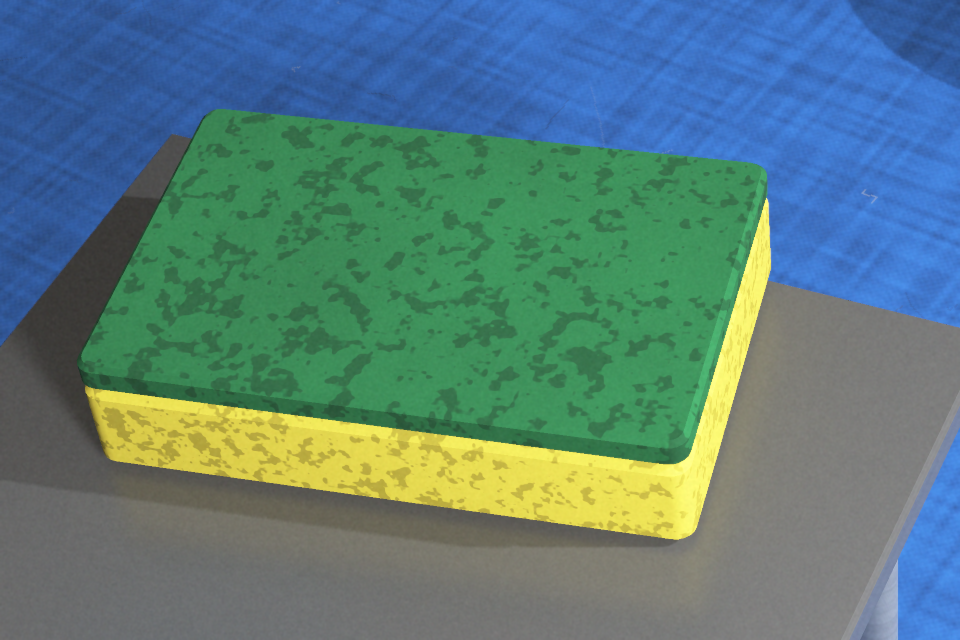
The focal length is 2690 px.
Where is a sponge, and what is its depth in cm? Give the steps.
Pixel: (437, 320)
Endpoints: (124, 268), (745, 355)
Span in the image = sqrt((745 - 124)^2 + (355 - 268)^2) = 627 px
Real span: about 11.5 cm
Distance = focal length * real span / span in the image = 2690 * 11.5 / 627 = 49.3 cm
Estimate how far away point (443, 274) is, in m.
0.48
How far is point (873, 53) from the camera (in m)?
0.68
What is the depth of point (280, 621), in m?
0.47
